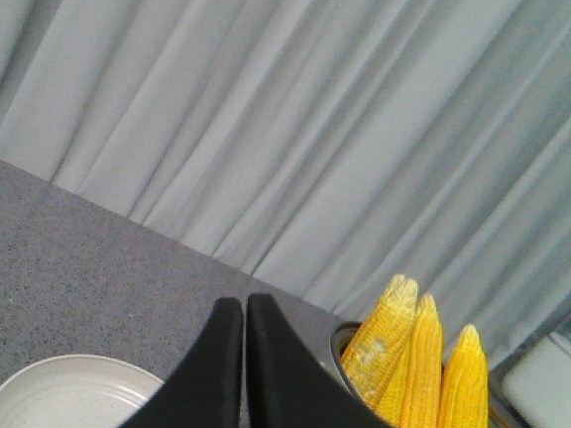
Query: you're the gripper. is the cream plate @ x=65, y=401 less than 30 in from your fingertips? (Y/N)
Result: Y
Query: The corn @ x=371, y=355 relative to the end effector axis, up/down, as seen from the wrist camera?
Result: 9.1 in down
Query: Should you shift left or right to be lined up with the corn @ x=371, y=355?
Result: Right
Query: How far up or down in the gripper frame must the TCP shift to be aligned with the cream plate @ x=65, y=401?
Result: 9.0 in down
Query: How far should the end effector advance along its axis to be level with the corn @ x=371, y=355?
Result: 10.8 in
